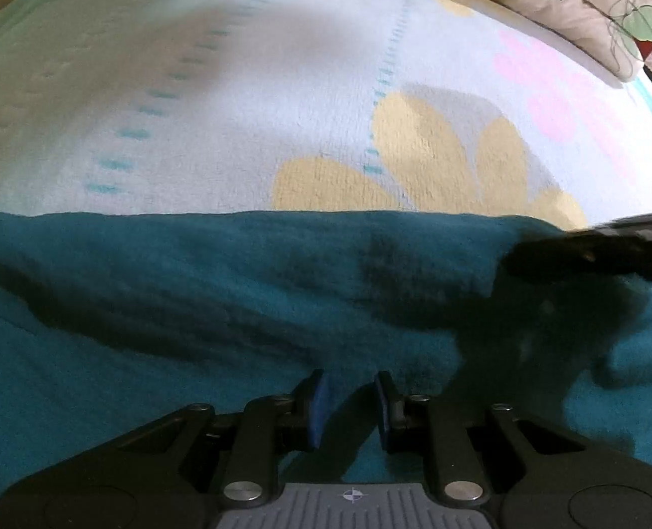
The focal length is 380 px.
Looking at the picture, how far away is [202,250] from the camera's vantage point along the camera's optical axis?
0.154 m

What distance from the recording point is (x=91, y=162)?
0.190 metres

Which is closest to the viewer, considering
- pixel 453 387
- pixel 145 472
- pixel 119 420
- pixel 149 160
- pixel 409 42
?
pixel 145 472

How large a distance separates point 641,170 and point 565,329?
1.201ft

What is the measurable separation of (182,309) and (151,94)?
0.176 meters

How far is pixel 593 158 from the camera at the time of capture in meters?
0.316

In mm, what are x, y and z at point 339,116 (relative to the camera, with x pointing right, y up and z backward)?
(8, 103, -250)

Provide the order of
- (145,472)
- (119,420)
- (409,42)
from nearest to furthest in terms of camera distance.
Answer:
(145,472), (119,420), (409,42)

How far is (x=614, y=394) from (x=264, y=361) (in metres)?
0.177

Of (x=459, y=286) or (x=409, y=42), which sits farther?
(x=409, y=42)

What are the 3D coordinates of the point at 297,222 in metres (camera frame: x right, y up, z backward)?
(-0.013, 0.019, -0.166)

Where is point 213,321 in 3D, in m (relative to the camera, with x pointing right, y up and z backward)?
(-0.044, -0.022, -0.144)

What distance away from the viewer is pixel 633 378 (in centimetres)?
14.8

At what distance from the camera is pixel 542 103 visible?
34.4cm

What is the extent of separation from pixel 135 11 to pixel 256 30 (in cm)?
15.1

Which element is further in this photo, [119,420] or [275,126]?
[275,126]

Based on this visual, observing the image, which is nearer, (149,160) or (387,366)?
(387,366)

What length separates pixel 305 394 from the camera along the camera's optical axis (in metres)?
0.109

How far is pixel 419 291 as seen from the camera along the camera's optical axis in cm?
16.0

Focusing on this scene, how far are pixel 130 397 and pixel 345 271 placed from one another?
103 mm

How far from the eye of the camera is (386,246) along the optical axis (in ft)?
0.532

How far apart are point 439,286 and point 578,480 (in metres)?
0.114

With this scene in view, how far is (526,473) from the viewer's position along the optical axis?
57 millimetres
